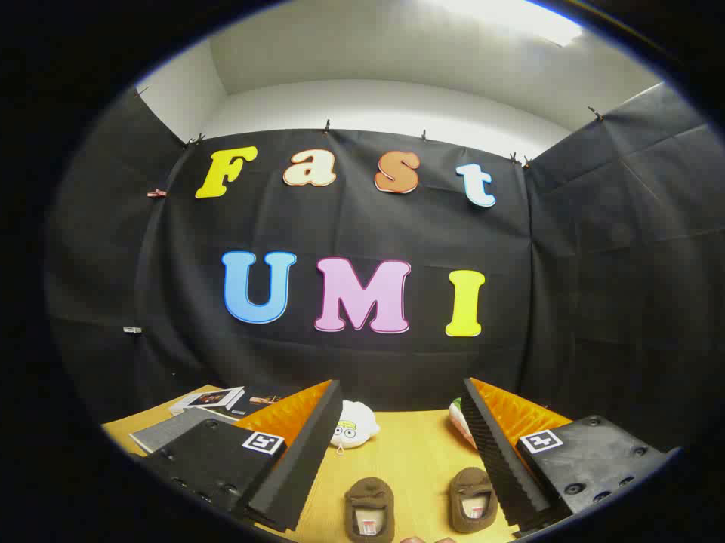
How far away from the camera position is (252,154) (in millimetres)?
1051

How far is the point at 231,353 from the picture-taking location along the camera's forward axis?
910 millimetres

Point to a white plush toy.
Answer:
(355, 424)

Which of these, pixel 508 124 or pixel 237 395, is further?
pixel 508 124

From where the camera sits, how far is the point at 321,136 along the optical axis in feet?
3.522

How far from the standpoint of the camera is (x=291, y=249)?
98.3cm

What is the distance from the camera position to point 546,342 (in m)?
0.822

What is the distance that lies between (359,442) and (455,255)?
88.2 centimetres

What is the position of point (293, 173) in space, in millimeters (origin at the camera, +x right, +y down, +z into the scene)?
(-334, -514, 1033)

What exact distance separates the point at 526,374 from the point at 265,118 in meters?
2.189

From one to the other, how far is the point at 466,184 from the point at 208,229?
1255 mm

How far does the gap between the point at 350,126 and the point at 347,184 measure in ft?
1.598

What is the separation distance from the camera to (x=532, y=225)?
3.358ft

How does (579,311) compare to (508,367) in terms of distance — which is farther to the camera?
(508,367)

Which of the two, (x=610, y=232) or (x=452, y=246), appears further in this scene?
(x=452, y=246)

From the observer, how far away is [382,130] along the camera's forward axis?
1139 millimetres

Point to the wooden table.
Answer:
[411,445]

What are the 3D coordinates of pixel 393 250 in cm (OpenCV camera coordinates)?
(12.5, -9.7, 99.2)

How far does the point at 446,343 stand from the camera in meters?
0.937
